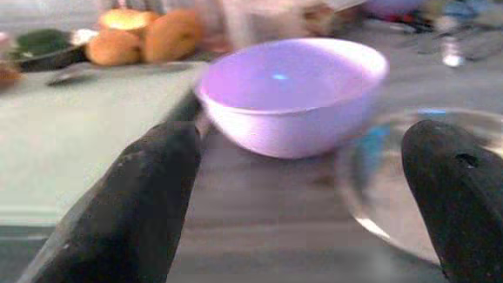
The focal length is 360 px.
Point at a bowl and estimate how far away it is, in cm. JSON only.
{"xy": [250, 94], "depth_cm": 30.7}
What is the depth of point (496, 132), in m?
0.228
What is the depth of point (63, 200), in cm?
23.1
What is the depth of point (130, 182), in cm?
6.5
